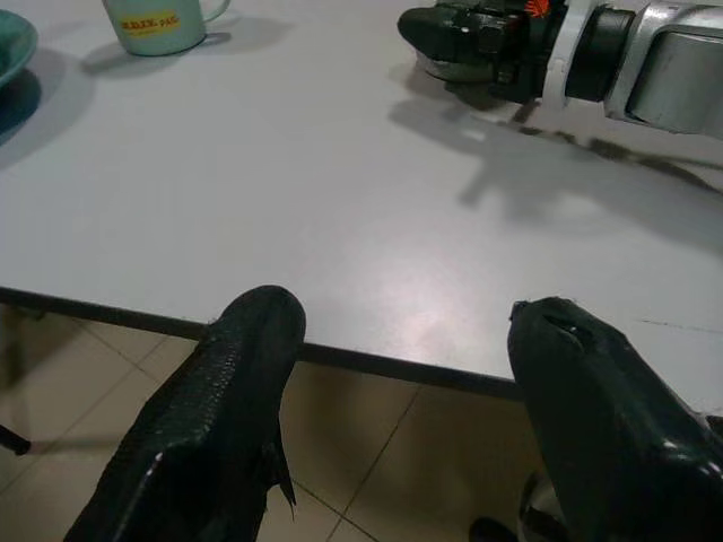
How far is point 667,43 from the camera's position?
0.211 metres

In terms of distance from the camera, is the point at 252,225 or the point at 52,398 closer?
the point at 252,225

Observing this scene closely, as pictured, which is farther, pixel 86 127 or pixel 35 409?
pixel 35 409

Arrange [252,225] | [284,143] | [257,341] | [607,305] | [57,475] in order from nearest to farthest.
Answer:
1. [257,341]
2. [607,305]
3. [252,225]
4. [284,143]
5. [57,475]

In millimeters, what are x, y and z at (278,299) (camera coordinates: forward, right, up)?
(90, -17, -6)

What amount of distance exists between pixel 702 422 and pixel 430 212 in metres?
0.191

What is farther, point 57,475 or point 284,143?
point 57,475

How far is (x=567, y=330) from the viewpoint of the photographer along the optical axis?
0.261ft

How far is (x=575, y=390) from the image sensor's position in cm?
7.2

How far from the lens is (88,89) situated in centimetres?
34.0

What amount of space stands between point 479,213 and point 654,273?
0.086 meters

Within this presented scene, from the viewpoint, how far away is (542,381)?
83mm

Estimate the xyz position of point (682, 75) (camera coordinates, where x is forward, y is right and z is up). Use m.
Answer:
(0.212, 0.148, 0.092)

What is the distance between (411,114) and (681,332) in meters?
0.199

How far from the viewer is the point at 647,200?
0.243 metres

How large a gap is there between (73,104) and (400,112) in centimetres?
23.5

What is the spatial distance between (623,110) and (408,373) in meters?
0.180

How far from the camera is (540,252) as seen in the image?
22.4cm

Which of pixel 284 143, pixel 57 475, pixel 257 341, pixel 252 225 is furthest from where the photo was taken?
pixel 57 475

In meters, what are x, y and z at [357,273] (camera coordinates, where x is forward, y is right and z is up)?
(0.221, -0.004, -0.001)

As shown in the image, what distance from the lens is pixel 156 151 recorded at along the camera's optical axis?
11.33 inches

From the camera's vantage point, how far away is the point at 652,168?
0.258m

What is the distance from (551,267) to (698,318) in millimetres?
63
